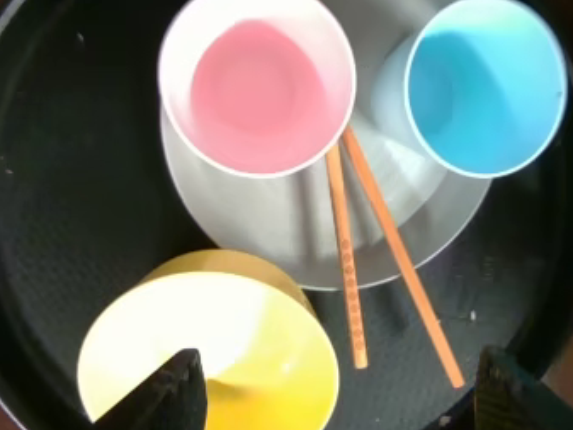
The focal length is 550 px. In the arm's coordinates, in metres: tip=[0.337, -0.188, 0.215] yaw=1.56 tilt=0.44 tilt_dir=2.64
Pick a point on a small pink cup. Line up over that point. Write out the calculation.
Small pink cup: pixel (254, 58)
Where the gripper would land: (257, 214)
Gap right in the image ≈ -0.003 m
Gap up in the image ≈ 0.082 m
Image right, in the arm's axes = (cos(yaw), sin(yaw)) = (cos(1.56), sin(1.56)) = (0.011, 1.000)
Image up, in the arm's axes = (-sin(yaw), cos(yaw)) = (-1.000, 0.011)
Move = gap right × image right + gap up × image up = -0.003 × (0.011, 1.000) + 0.082 × (-1.000, 0.011) = (-0.082, -0.002) m
New position = tip + move = (0.337, -0.188) + (-0.082, -0.002) = (0.255, -0.190) m
Length of the move = √((-0.082)² + (-0.002)²) = 0.082 m
Already lined up (within 0.02 m)? 0.082 ≥ 0.02, so no
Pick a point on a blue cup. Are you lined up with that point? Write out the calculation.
Blue cup: pixel (470, 87)
Where the gripper would land: (257, 214)
Gap right in the image ≈ 0.112 m
Gap up in the image ≈ 0.070 m
Image right, in the arm's axes = (cos(yaw), sin(yaw)) = (cos(1.56), sin(1.56)) = (0.011, 1.000)
Image up, in the arm's axes = (-sin(yaw), cos(yaw)) = (-1.000, 0.011)
Move = gap right × image right + gap up × image up = 0.112 × (0.011, 1.000) + 0.070 × (-1.000, 0.011) = (-0.069, 0.113) m
New position = tip + move = (0.337, -0.188) + (-0.069, 0.113) = (0.268, -0.075) m
Length of the move = √((-0.069)² + 0.113²) = 0.132 m
Lined up (within 0.02 m)? 0.132 ≥ 0.02, so no
